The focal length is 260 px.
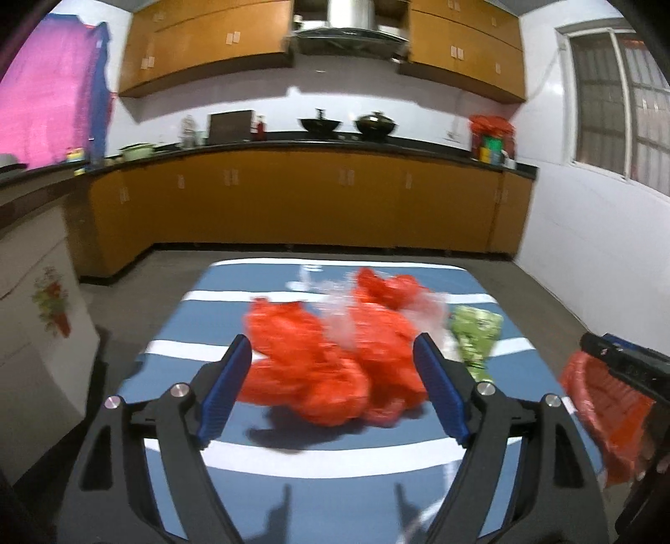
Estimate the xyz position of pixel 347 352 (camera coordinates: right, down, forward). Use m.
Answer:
(0.012, 0.068, 0.215)

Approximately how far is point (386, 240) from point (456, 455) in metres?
1.647

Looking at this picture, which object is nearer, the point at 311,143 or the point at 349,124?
the point at 311,143

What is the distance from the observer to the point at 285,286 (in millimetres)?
437

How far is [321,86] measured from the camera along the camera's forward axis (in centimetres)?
169.7

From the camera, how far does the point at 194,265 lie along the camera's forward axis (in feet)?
5.077

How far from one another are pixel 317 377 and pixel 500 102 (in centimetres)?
275.2

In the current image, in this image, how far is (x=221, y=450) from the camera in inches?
6.79

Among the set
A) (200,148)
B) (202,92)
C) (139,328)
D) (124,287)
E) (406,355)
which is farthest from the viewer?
(202,92)

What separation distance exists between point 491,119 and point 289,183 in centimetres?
186.9

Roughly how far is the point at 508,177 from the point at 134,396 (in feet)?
7.216

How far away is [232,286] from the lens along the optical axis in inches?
16.76

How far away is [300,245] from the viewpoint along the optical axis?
181.3cm

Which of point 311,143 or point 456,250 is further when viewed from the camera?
point 456,250

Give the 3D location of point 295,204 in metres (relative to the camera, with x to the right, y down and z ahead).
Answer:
(-0.251, -0.454, 1.622)

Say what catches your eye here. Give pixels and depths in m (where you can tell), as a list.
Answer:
- green wrapper [475,335]: 0.305 m
- red bin [603,414]
- white cabinet [38,335]

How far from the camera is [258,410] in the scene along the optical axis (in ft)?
0.721

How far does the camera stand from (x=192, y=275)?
1.435 metres
